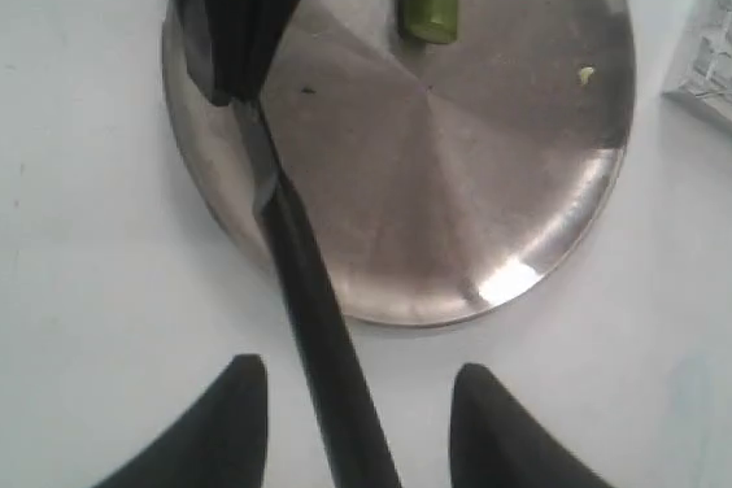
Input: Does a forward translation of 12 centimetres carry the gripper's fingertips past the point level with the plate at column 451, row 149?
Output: No.
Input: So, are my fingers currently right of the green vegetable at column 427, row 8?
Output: No.
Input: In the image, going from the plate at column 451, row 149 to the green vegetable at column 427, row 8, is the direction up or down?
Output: Up.
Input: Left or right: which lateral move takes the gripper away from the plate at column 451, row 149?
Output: Left.
